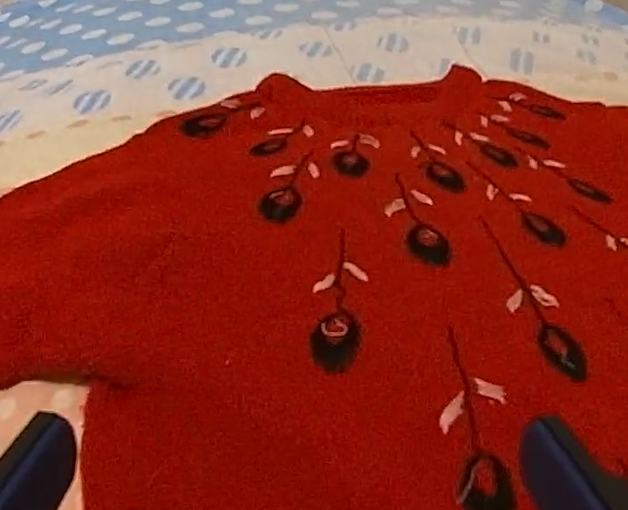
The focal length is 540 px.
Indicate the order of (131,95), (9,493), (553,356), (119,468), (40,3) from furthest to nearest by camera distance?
(40,3) > (131,95) > (553,356) > (119,468) > (9,493)

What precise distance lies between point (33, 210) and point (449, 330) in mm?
227

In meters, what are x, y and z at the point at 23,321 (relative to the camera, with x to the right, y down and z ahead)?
(-0.123, 0.028, 0.200)

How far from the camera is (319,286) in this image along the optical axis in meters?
0.22

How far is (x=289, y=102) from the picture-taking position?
0.35 metres

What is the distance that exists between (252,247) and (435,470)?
128 millimetres

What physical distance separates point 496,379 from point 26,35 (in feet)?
2.15

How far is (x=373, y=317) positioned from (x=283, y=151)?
0.456 ft

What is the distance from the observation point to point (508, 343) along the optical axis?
194 millimetres

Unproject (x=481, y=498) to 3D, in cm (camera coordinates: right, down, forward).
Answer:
(5.2, 7.5, 14.7)

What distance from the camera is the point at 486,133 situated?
33.2 centimetres

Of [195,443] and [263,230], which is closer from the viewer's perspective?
[195,443]

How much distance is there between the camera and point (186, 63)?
1.362 feet

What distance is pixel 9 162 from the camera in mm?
319

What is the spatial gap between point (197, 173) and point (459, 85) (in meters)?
0.21

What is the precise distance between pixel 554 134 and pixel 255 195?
0.21 m

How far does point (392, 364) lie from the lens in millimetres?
187

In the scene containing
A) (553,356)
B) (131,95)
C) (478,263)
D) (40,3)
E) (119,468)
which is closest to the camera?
(119,468)

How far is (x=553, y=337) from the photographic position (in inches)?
7.69

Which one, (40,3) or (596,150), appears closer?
(596,150)

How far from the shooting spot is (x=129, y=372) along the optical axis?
0.18 m

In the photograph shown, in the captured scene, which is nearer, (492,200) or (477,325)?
(477,325)

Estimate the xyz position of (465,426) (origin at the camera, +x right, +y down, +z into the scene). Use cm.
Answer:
(5.1, 5.7, 16.7)
